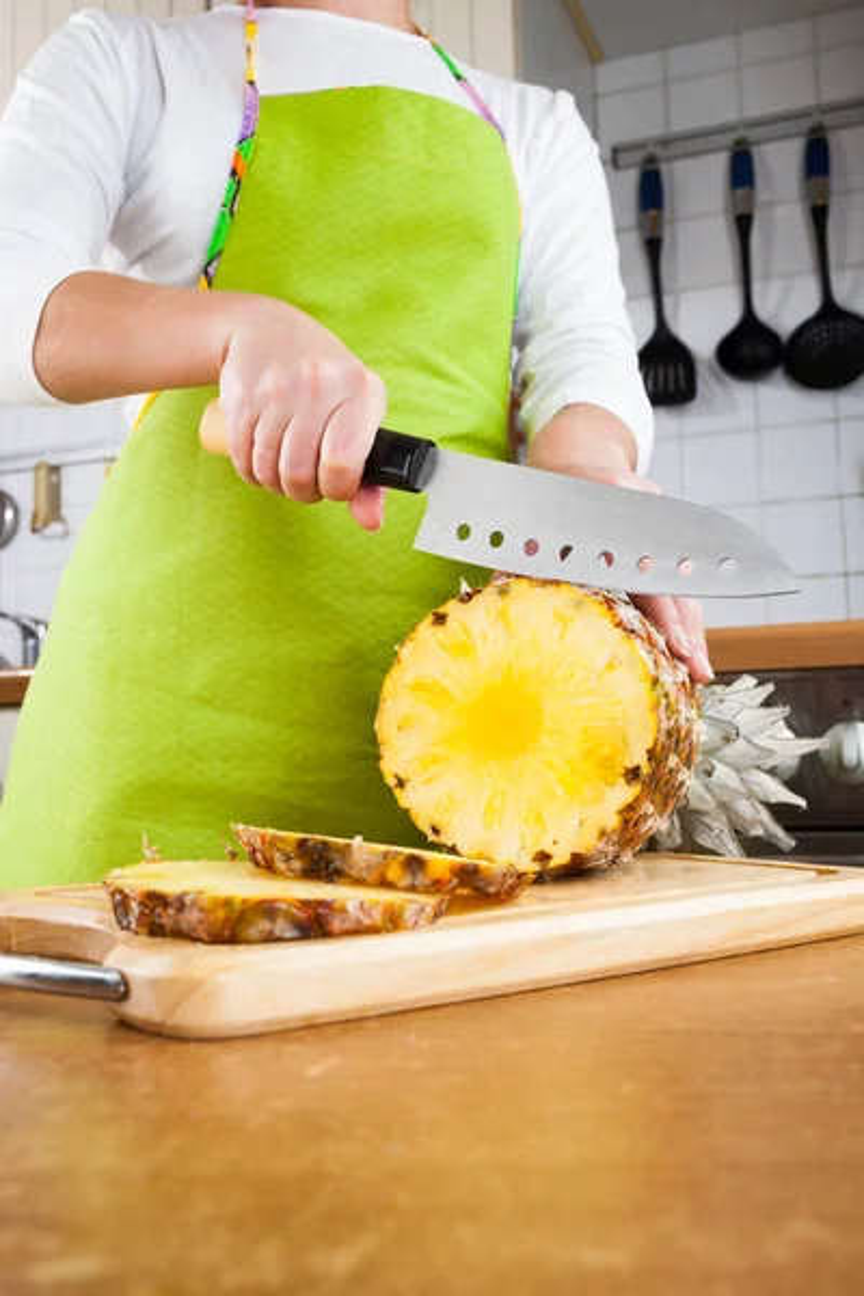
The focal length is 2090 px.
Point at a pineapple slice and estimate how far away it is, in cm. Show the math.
Pixel: (255, 903)
Opposite edges: (109, 891), (441, 912)
Apparent span = √((441 − 109)² + (912 − 891)²) = 333 px
Physical span ≈ 12.2 cm
Distance = focal length × physical span ÷ apparent span = 2090 × 12.2 ÷ 333 = 76.6 cm
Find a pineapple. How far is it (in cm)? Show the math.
Pixel: (571, 735)
Opposite edges: (381, 696), (800, 800)
Apparent span = √((800 − 381)² + (800 − 696)²) = 432 px
Physical span ≈ 19.9 cm
Distance = focal length × physical span ÷ apparent span = 2090 × 19.9 ÷ 432 = 96.3 cm
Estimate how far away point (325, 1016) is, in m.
0.726
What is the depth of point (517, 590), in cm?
97.5
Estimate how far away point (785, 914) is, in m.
0.853
